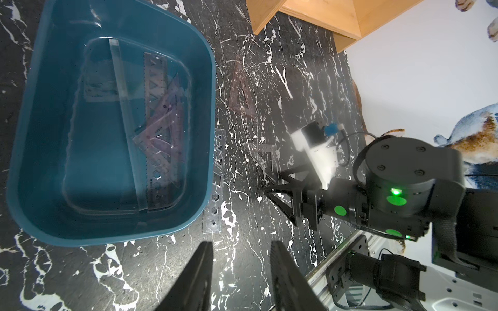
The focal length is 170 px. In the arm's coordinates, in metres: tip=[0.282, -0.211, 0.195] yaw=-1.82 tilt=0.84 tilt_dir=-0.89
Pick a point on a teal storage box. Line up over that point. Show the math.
Teal storage box: at (40, 135)
Where the gripper would land: (179, 215)
Error right in the picture: about -0.125 m
Error up in the picture: about 0.074 m
Picture right, in the arm's axes = (cos(yaw), sin(yaw)) = (cos(-1.82), sin(-1.82)) = (-0.247, -0.969)
Picture up, in the arm's axes = (-sin(yaw), cos(yaw)) = (0.969, -0.247)
Move = error right * picture right + error up * picture up = -0.125 * (-0.247, -0.969) + 0.074 * (0.969, -0.247) = (0.103, 0.103) m
Goal = tip + move = (0.282, -0.211) + (0.103, 0.103) = (0.385, -0.108) m
Length of the move = sqrt(0.103^2 + 0.103^2) = 0.146 m
Lined up already (within 0.02 m)? 0.146 >= 0.02, so no
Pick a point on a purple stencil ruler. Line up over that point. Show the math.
Purple stencil ruler: at (159, 107)
Where the gripper would land: (179, 215)
Error right in the picture: about -0.027 m
Error up in the picture: about 0.137 m
Picture right, in the arm's axes = (cos(yaw), sin(yaw)) = (cos(-1.82), sin(-1.82)) = (-0.247, -0.969)
Picture up, in the arm's axes = (-sin(yaw), cos(yaw)) = (0.969, -0.247)
Move = error right * picture right + error up * picture up = -0.027 * (-0.247, -0.969) + 0.137 * (0.969, -0.247) = (0.139, -0.008) m
Goal = tip + move = (0.282, -0.211) + (0.139, -0.008) = (0.421, -0.219) m
Length of the move = sqrt(0.139^2 + (-0.008)^2) = 0.139 m
Lined up already (within 0.02 m)? 0.139 >= 0.02, so no
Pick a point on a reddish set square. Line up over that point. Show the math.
Reddish set square: at (242, 94)
Where the gripper would land: (179, 215)
Error right in the picture: about 0.120 m
Error up in the picture: about 0.198 m
Picture right, in the arm's axes = (cos(yaw), sin(yaw)) = (cos(-1.82), sin(-1.82)) = (-0.247, -0.969)
Picture up, in the arm's axes = (-sin(yaw), cos(yaw)) = (0.969, -0.247)
Move = error right * picture right + error up * picture up = 0.120 * (-0.247, -0.969) + 0.198 * (0.969, -0.247) = (0.162, -0.165) m
Goal = tip + move = (0.282, -0.211) + (0.162, -0.165) = (0.444, -0.376) m
Length of the move = sqrt(0.162^2 + (-0.165)^2) = 0.231 m
Lined up already (within 0.02 m)? 0.231 >= 0.02, so no
